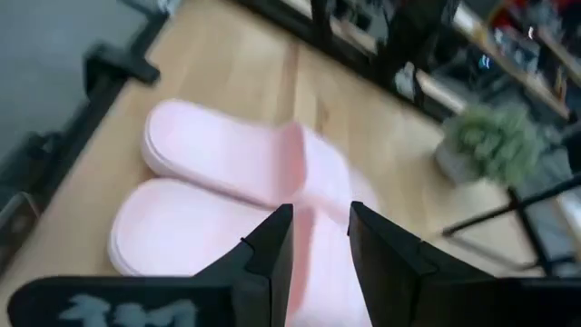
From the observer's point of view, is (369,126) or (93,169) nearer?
(93,169)

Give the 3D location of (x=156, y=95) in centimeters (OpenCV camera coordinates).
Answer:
(-13.5, -6.9, 29.3)

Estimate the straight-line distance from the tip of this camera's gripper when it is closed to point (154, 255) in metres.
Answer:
0.13

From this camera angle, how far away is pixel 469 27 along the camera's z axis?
200.5 cm

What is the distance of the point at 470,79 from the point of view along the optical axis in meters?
2.78

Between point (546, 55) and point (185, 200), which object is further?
point (546, 55)

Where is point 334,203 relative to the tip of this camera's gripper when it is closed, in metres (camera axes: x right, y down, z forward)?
(0.030, 0.017, 0.162)

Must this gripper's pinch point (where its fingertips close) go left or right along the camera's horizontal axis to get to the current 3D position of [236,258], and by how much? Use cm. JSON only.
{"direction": "left", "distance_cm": 2.3}

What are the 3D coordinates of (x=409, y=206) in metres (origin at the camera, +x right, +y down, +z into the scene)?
(0.171, 0.060, 0.421)

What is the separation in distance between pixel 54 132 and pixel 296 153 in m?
0.20

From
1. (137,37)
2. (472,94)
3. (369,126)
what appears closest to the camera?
(137,37)

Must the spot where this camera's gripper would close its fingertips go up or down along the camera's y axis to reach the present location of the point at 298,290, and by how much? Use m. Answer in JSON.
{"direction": "down", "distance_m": 0.068}

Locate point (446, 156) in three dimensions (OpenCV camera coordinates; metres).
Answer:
(0.264, -0.014, 0.496)

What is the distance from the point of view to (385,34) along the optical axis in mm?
532

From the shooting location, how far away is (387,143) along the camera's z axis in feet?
1.57

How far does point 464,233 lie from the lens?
0.46 metres

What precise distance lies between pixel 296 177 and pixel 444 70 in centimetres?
278.4

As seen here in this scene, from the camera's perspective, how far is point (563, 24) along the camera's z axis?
139.01 inches

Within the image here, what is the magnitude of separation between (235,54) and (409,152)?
0.33m

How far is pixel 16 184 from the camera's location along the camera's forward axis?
6.32 inches

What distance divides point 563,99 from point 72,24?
3.37m

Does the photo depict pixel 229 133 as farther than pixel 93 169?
Yes

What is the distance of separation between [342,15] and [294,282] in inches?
23.63

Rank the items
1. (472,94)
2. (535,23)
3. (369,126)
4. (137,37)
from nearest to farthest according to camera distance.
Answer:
(137,37)
(369,126)
(472,94)
(535,23)

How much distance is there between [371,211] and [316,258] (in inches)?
5.17

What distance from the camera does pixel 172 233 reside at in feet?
0.64

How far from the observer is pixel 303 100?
0.42 m
